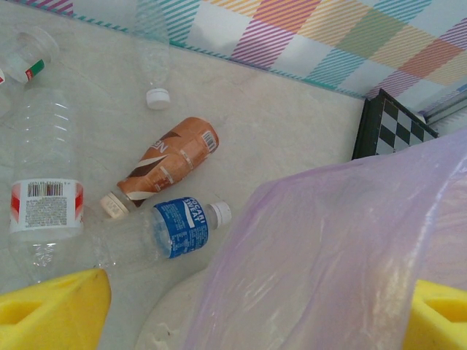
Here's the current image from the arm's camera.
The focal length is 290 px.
Someone wants to drag the blue-labelled bottle near x=171, y=230 to the red-and-white label. Do they drag it right or left in the picture?
left
left or right: which way does the brown bottle near x=169, y=159 go to reach the red-and-white label?
left
As seen in the frame, should the brown bottle near x=169, y=159 be carried up or down to reach the blue-labelled bottle near x=171, y=230?
down
Is the brown bottle near x=169, y=159 narrower than a width of 3 cm? Reply YES or NO.
NO
